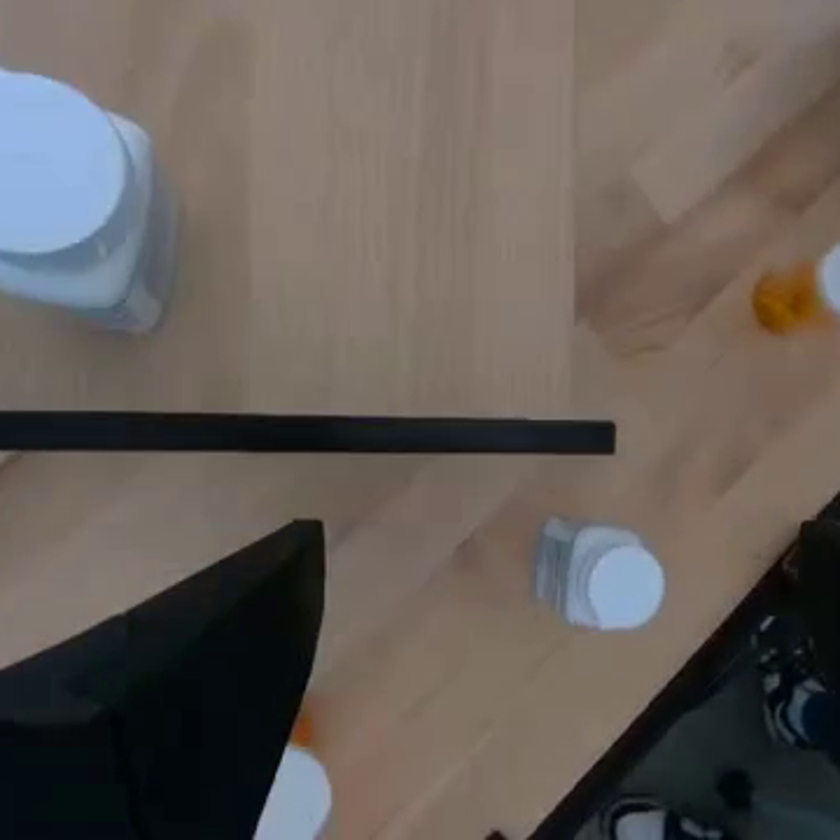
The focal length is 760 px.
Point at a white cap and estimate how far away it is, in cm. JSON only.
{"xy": [24, 164], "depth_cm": 15.8}
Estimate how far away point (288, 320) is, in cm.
25.4
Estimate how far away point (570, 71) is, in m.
0.284
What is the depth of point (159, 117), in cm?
24.4
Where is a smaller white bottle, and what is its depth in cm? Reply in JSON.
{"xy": [600, 575], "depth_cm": 35.4}
